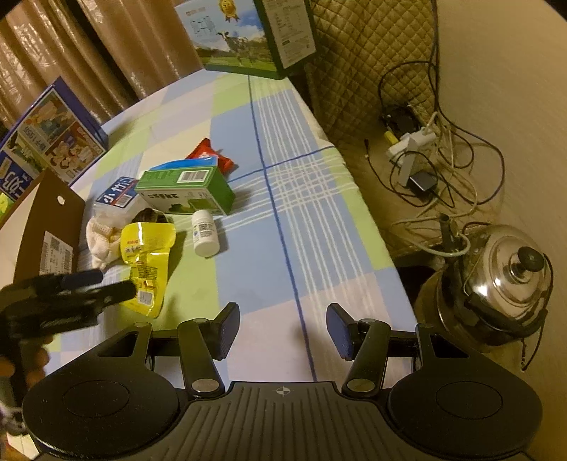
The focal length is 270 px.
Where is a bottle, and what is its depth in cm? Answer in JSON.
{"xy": [203, 233], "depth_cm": 26.8}
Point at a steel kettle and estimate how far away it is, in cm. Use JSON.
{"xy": [506, 279], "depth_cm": 31.4}
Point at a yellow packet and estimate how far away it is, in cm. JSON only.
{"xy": [149, 248], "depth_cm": 27.0}
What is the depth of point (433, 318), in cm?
46.4
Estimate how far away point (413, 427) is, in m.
0.04
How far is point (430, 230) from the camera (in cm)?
55.8
